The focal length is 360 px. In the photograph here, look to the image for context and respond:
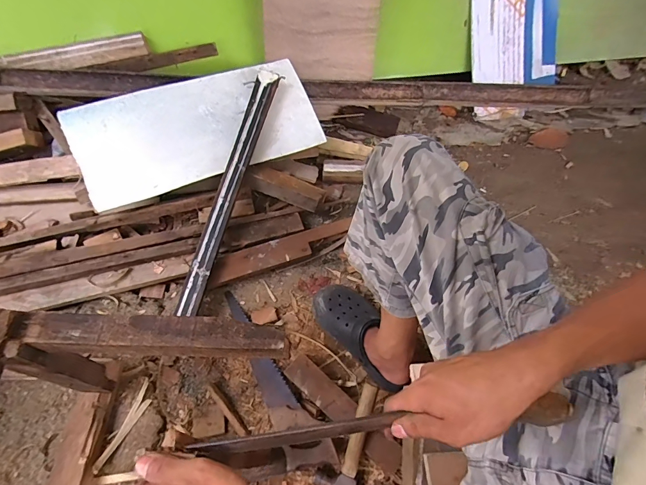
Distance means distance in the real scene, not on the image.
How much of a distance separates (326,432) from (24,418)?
0.736 m

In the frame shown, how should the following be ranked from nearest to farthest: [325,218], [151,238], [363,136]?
1. [151,238]
2. [325,218]
3. [363,136]

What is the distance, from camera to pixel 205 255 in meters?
0.806

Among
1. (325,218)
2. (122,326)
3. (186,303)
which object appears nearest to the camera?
(122,326)

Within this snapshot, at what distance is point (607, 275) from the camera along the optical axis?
0.960 m

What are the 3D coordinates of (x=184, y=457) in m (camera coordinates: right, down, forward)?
(-0.128, 0.199, 0.331)

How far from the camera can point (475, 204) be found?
0.461 meters

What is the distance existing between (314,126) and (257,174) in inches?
8.54

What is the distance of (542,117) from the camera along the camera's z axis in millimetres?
1251

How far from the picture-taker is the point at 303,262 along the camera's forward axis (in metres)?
0.912

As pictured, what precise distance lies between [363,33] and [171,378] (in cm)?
102.8

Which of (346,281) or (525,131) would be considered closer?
(346,281)

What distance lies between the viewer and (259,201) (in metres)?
0.972

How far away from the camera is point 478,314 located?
452 millimetres

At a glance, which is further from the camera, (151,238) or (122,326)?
(151,238)

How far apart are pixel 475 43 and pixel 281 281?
992 millimetres

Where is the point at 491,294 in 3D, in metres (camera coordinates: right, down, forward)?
(0.211, 0.065, 0.447)

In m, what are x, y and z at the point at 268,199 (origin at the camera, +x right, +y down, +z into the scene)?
(-0.149, -0.117, 0.968)

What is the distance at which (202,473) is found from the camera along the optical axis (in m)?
0.310

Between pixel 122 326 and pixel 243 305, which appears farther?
pixel 243 305

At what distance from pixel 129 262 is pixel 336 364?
21.27 inches

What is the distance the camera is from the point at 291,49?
1002mm

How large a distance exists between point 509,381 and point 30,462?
876 millimetres
